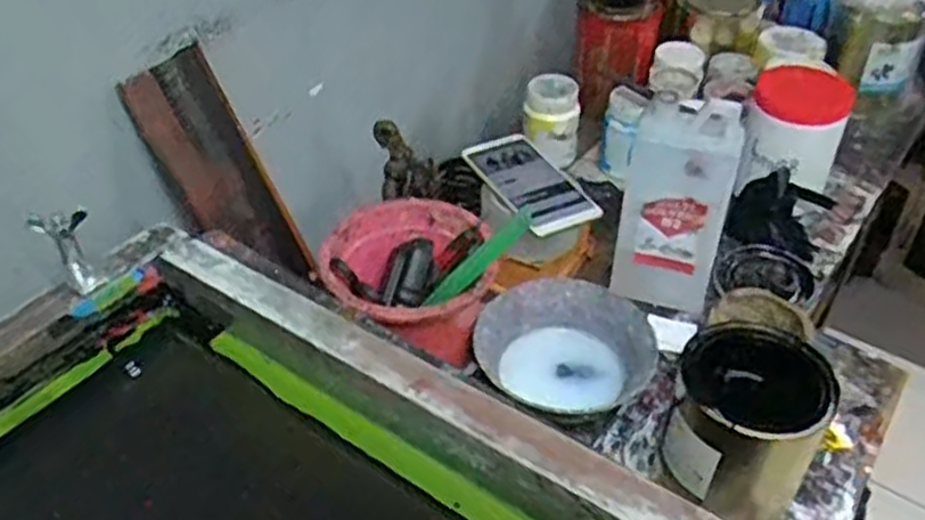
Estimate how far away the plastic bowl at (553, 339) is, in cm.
75.4
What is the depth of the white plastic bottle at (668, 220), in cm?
81.1
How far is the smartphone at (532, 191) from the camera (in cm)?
84.3
